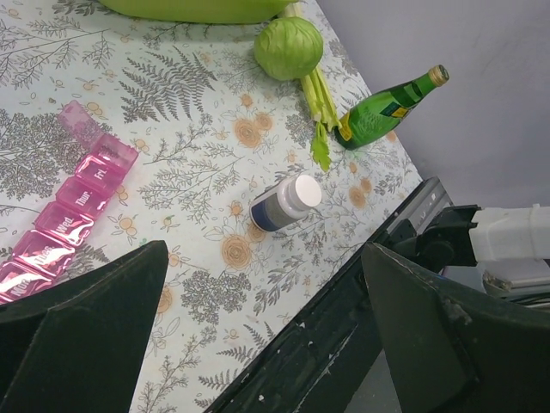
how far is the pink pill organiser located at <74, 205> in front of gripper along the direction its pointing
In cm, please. The pink pill organiser located at <74, 205> is 10.8 cm ahead.
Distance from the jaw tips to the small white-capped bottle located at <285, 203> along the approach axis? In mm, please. Something like 166 mm.
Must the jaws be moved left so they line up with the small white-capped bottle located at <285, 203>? no
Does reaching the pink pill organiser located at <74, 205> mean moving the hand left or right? Hmm, left.
